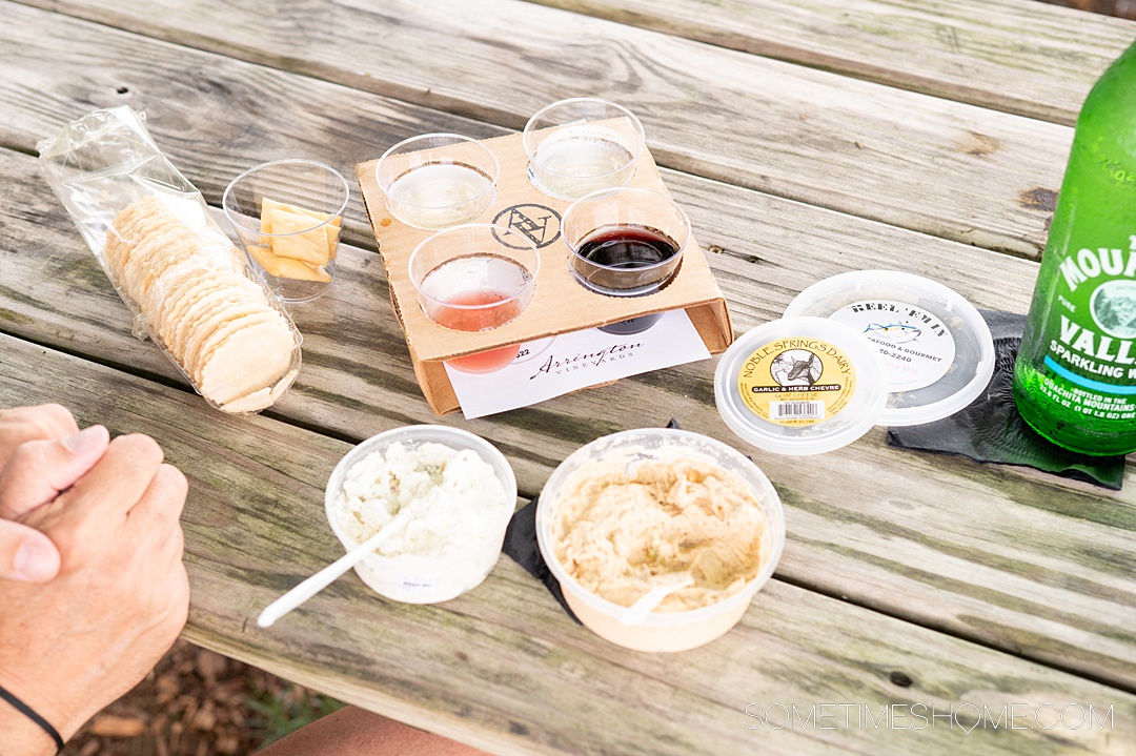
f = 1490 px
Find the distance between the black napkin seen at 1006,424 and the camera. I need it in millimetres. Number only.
771

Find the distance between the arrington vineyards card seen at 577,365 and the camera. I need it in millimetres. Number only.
804

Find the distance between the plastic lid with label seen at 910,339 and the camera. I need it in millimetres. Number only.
804

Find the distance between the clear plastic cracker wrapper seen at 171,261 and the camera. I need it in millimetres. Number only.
783

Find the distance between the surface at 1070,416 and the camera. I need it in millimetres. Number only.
737

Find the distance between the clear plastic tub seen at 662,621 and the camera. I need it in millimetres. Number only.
669

